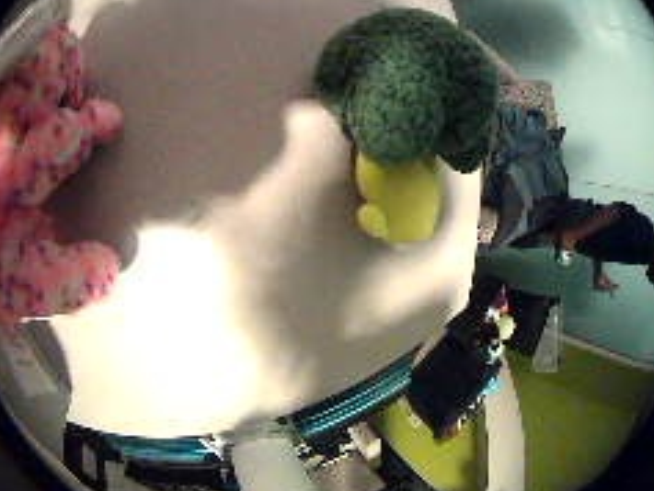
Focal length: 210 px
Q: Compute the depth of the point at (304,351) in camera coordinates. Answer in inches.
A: around 6.8 in
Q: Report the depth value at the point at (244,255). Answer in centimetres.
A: around 12.7 cm
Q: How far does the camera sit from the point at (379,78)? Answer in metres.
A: around 0.067 m
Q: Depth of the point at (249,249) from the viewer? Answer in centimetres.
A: around 12.8 cm
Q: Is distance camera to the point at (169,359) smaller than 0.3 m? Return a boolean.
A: true
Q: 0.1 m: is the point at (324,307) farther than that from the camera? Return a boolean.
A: true
